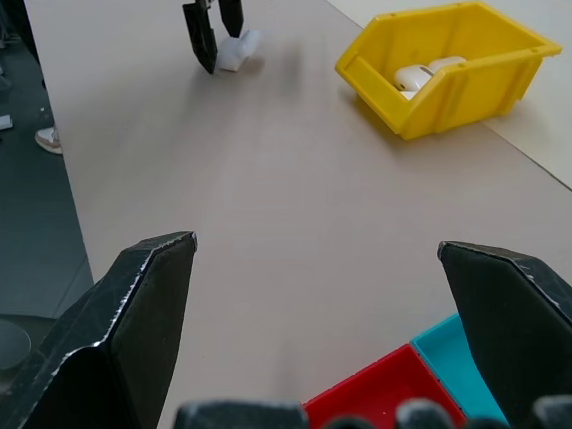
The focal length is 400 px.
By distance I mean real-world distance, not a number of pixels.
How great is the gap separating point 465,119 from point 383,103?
0.282 ft

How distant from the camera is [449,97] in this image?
334 millimetres

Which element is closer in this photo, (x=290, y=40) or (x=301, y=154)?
(x=301, y=154)

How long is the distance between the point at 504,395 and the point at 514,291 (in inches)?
0.84

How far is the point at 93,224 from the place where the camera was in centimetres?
29.9

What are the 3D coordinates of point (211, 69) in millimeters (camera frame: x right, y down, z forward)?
(-80, -157, 429)

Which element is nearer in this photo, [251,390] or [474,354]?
[474,354]

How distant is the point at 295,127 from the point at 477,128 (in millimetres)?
176

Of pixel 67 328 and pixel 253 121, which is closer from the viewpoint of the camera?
pixel 67 328

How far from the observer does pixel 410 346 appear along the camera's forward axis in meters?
0.199

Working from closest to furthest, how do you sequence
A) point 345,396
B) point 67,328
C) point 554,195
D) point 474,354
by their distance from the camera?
point 67,328 → point 474,354 → point 345,396 → point 554,195

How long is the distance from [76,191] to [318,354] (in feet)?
0.763

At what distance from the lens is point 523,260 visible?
72mm

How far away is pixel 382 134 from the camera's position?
14.51 inches

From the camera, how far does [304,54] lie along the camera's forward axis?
47.1 cm

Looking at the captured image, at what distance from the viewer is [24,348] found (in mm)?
351

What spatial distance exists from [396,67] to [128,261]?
1.355ft

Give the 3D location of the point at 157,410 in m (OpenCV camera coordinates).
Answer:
(-0.023, 0.036, 0.071)

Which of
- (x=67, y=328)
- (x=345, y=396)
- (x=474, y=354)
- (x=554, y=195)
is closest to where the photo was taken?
(x=67, y=328)

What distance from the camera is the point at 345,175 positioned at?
332 millimetres

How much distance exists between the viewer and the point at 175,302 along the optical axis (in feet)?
0.273

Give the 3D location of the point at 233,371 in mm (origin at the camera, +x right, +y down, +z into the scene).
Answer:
(-30, 90, 225)

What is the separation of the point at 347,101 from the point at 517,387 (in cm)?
36.8
